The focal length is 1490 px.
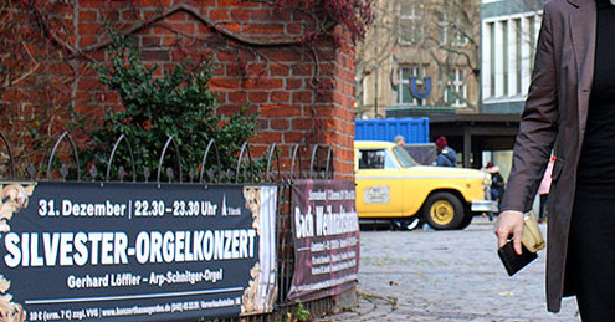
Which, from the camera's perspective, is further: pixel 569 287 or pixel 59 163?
pixel 59 163

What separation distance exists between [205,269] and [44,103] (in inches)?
104

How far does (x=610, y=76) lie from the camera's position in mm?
4648

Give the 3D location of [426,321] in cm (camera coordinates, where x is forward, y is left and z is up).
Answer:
(1120, -90, -121)

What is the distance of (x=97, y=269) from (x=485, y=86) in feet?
199

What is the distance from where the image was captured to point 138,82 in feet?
34.9

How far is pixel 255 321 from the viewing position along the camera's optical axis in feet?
34.3

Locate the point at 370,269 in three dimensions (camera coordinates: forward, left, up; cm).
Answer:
(1711, -73, -124)

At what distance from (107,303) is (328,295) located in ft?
8.79

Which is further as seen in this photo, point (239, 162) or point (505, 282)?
point (505, 282)

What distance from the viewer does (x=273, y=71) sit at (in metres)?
11.9

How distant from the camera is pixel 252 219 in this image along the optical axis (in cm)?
1031

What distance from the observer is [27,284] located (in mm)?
8734

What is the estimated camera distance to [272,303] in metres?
10.6

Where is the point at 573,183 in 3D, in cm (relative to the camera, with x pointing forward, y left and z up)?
(463, -83, -7)

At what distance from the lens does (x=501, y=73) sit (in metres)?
67.8

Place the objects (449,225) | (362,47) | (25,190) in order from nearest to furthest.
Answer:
(25,190) < (449,225) < (362,47)

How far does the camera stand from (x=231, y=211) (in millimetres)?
10082

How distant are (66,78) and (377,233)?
54.2 ft

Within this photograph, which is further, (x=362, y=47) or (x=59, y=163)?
(x=362, y=47)

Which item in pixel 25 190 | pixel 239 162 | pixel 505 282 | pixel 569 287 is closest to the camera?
pixel 569 287

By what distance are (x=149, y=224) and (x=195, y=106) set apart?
145cm

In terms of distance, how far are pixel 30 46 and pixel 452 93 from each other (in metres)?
64.3
